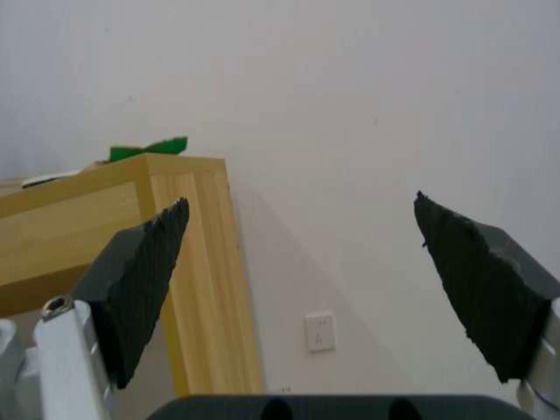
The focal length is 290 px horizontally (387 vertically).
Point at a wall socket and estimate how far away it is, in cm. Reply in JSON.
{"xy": [319, 324], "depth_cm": 86.7}
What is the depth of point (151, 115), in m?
0.865
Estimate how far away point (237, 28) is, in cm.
80.9
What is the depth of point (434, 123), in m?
0.777
